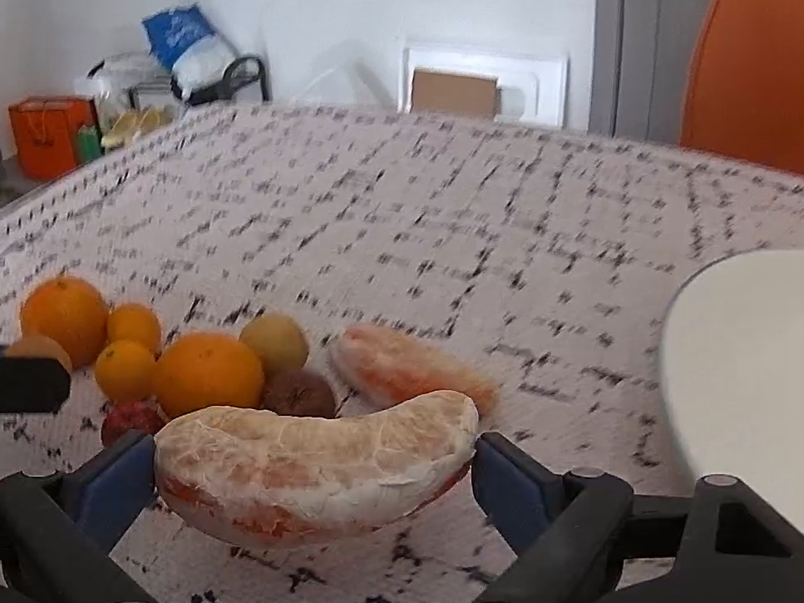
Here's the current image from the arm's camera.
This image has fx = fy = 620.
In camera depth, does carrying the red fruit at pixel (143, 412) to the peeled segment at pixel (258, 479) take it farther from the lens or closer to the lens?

closer

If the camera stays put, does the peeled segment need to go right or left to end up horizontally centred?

right

